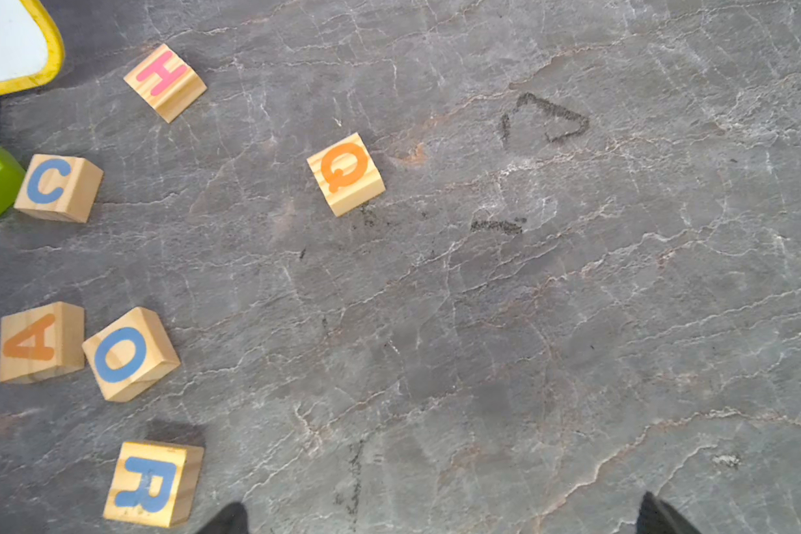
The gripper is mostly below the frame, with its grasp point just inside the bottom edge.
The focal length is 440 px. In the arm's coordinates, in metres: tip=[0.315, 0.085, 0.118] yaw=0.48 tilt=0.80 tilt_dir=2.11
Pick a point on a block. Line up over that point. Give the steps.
Block: pixel (41, 340)
Spot straight below the gripper: (456, 487)
Error right in the picture ≈ -0.198 m
Error up in the picture ≈ 0.059 m
Picture right, in the arm's axes = (cos(yaw), sin(yaw)) = (cos(0.48), sin(0.48)) = (0.887, 0.462)
Picture up, in the arm's axes = (-sin(yaw), cos(yaw)) = (-0.462, 0.887)
Move = error right × picture right + error up × picture up = -0.198 × (0.887, 0.462) + 0.059 × (-0.462, 0.887) = (-0.203, -0.039) m
Target = tip + move = (0.315, 0.085) + (-0.203, -0.039) = (0.112, 0.046) m
Length of the move = √((-0.203)² + (-0.039)²) = 0.207 m
Lined up to begin with (within 0.02 m)? 0.207 ≥ 0.02, so no
